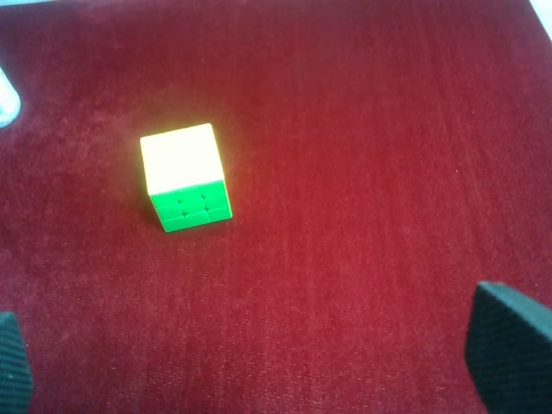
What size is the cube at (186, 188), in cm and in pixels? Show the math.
Actual size ≈ 7.5 cm
Endpoints: (174, 130), (194, 225)
Apparent size = √((194 − 174)² + (225 − 130)²) = 97 px
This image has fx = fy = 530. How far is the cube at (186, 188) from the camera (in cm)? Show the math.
Depth = focal length × actual size / apparent size = 530 × 7.5 / 97 = 41.0 cm
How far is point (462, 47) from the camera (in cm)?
52.7
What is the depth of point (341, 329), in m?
0.375
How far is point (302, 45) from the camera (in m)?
0.539
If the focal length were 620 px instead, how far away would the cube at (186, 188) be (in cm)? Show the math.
Depth = focal length × actual size / apparent size = 620 × 7.5 / 97 = 47.9 cm
